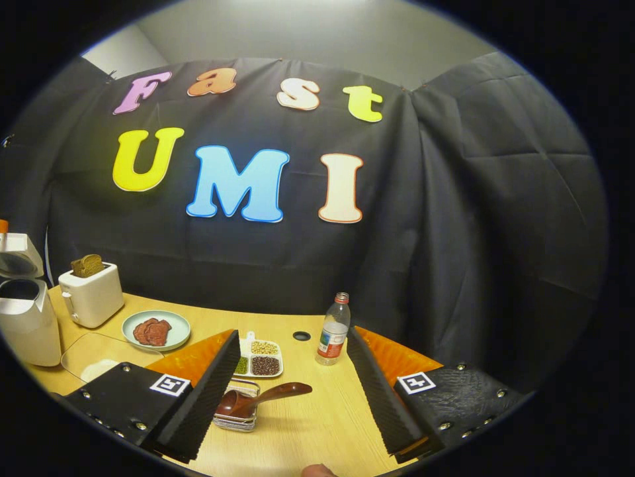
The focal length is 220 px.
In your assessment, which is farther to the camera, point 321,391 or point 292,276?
point 292,276

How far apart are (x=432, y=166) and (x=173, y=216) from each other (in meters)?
1.021

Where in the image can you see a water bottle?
(334, 329)

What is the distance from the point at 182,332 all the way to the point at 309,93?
3.761 feet

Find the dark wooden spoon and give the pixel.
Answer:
(264, 397)

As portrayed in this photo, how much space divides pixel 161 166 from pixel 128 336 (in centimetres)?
67.2

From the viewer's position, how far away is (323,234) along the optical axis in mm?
778

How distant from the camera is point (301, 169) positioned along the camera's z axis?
0.749 meters

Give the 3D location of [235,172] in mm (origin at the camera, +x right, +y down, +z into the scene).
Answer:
(-287, -269, 686)

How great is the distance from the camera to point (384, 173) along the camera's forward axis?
819 mm

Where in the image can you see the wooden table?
(304, 430)

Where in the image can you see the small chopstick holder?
[233, 422]

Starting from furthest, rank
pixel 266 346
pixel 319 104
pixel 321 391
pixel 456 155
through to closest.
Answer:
pixel 319 104 > pixel 456 155 > pixel 266 346 > pixel 321 391

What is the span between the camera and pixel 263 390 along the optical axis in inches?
12.66

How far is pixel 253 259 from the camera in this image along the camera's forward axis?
0.722 meters

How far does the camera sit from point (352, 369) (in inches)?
16.82

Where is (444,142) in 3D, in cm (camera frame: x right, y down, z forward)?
(54.9, -44.9, 69.1)

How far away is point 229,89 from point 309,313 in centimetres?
113.6

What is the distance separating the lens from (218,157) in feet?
2.183

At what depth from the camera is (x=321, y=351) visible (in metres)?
0.433

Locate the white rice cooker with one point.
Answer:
[26,324]

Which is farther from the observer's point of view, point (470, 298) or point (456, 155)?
point (456, 155)

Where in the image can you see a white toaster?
[91, 295]
